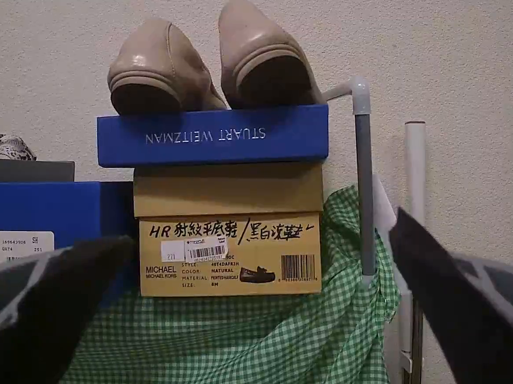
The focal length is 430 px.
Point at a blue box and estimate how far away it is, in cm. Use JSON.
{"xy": [285, 131], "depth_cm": 29.0}
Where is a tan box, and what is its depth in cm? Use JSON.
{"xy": [234, 228], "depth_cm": 32.5}
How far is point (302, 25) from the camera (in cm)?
66.9
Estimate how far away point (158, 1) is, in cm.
66.8
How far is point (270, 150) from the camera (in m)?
0.292
